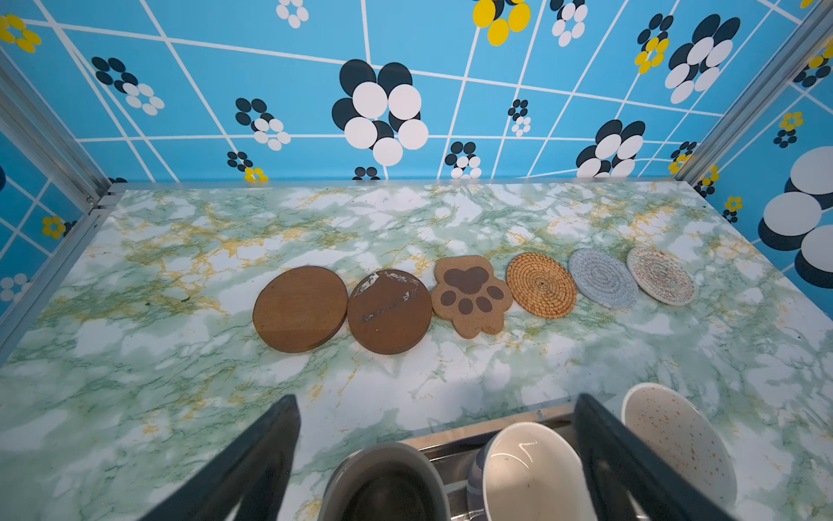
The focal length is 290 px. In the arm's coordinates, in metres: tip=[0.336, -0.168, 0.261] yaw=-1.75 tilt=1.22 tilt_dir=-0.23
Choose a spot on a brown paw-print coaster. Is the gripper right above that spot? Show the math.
Brown paw-print coaster: pixel (470, 297)
Where the gripper would land: (397, 490)
Offset right in the image ≈ 0.087 m
Offset up in the image ≈ 0.198 m
Image right, in the arm's axes = (cos(yaw), sin(yaw)) = (cos(-1.75), sin(-1.75)) = (-0.178, -0.984)
Image up, in the arm's axes = (-sin(yaw), cos(yaw)) = (0.984, -0.178)
Move = offset right * image right + offset up * image up = 0.087 * (-0.178, -0.984) + 0.198 * (0.984, -0.178) = (0.179, -0.121) m
New position = tip + move = (0.336, -0.168) + (0.179, -0.121) = (0.515, -0.289) m
Distance to move = sqrt(0.179^2 + (-0.121)^2) = 0.216 m
Lined up (within 0.02 m)? 0.216 >= 0.02, so no
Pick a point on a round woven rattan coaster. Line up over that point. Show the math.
Round woven rattan coaster: pixel (539, 281)
Where the gripper would land: (397, 490)
Offset right in the image ≈ 0.198 m
Offset up in the image ≈ 0.232 m
Image right, in the arm's axes = (cos(yaw), sin(yaw)) = (cos(-1.75), sin(-1.75)) = (-0.178, -0.984)
Image up, in the arm's axes = (-sin(yaw), cos(yaw)) = (0.984, -0.178)
Move = offset right * image right + offset up * image up = 0.198 * (-0.178, -0.984) + 0.232 * (0.984, -0.178) = (0.193, -0.236) m
New position = tip + move = (0.336, -0.168) + (0.193, -0.236) = (0.529, -0.404) m
Distance to move = sqrt(0.193^2 + (-0.236)^2) = 0.305 m
Lined up to begin with (within 0.02 m)? 0.305 >= 0.02, so no
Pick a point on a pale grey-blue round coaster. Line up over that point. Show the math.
Pale grey-blue round coaster: pixel (605, 283)
Where the gripper would land: (397, 490)
Offset right in the image ≈ 0.305 m
Offset up in the image ≈ 0.234 m
Image right, in the arm's axes = (cos(yaw), sin(yaw)) = (cos(-1.75), sin(-1.75)) = (-0.178, -0.984)
Image up, in the arm's axes = (-sin(yaw), cos(yaw)) = (0.984, -0.178)
Move = offset right * image right + offset up * image up = 0.305 * (-0.178, -0.984) + 0.234 * (0.984, -0.178) = (0.176, -0.342) m
New position = tip + move = (0.336, -0.168) + (0.176, -0.342) = (0.512, -0.510) m
Distance to move = sqrt(0.176^2 + (-0.342)^2) = 0.385 m
Lined up to begin with (within 0.02 m)? 0.385 >= 0.02, so no
